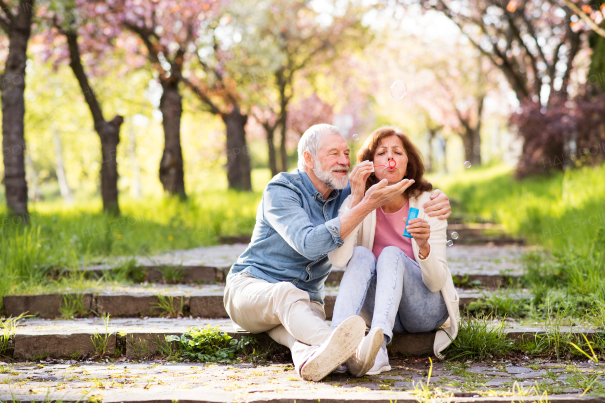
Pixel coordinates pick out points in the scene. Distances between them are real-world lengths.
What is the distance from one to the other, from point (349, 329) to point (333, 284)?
2.18m

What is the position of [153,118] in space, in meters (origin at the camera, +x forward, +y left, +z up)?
(21.87, 6.25, 3.49)

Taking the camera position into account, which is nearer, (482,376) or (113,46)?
(482,376)

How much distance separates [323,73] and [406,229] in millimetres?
17300

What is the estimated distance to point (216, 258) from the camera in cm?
543

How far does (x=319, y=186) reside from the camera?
9.92 ft

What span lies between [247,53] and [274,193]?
39.3 feet

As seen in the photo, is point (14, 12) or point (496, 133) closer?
point (14, 12)

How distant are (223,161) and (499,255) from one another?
24102mm

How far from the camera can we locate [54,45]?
10054 mm

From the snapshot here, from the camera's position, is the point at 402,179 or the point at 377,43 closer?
the point at 402,179

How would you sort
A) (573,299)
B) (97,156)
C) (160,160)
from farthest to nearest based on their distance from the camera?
(97,156)
(160,160)
(573,299)

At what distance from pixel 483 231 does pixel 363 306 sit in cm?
595

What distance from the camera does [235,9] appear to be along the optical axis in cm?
1333

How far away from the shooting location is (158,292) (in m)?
3.92

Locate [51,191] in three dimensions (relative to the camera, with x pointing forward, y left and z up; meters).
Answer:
(45.47, 21.76, 0.89)

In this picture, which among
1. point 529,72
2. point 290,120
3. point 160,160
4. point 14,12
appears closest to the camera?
point 14,12

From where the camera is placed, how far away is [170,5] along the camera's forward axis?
405 inches

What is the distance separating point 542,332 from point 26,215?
5.58 m

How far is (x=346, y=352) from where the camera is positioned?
2340 mm

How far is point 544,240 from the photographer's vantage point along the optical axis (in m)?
5.94

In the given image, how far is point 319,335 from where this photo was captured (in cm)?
251

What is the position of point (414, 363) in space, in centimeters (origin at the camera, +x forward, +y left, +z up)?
(289, -62, -90)
